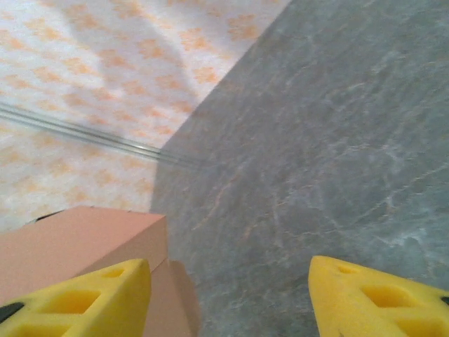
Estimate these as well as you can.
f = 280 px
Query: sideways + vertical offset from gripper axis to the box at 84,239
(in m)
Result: left by 0.103 m / down by 0.060 m
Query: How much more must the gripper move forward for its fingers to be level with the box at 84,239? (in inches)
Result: 3.3 in
